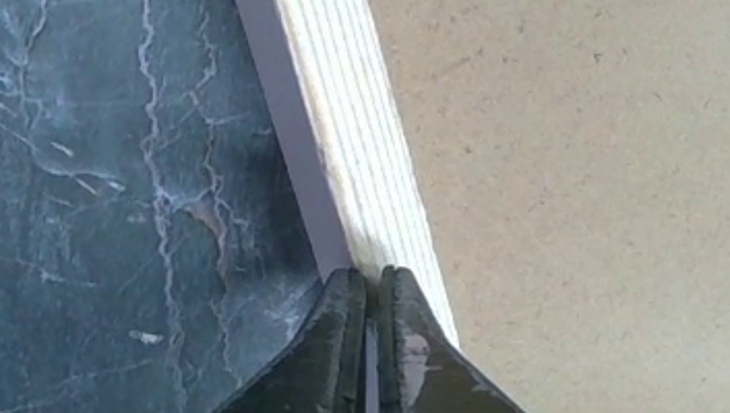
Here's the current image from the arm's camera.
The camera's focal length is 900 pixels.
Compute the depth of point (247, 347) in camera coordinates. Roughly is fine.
6 inches
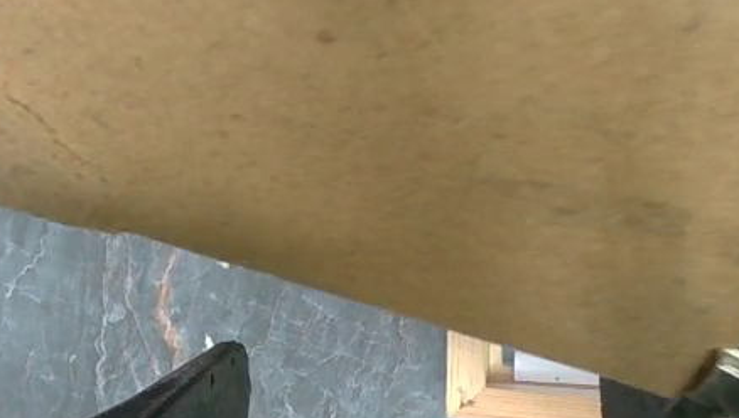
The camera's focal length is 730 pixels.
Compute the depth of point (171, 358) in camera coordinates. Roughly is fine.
13 inches
